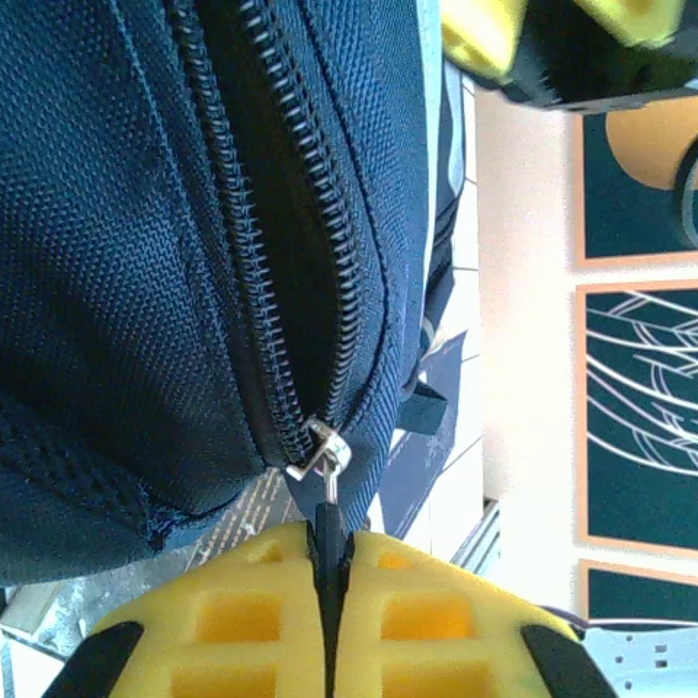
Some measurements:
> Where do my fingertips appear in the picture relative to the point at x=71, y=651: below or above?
Above.
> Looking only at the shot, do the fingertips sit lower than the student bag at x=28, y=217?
Yes.
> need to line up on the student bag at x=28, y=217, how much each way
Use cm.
Left 3.6cm and up 5.6cm.
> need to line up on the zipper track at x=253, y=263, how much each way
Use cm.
Left 1.0cm and up 4.8cm.
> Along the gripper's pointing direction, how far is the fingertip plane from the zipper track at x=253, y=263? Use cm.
~0.7cm.
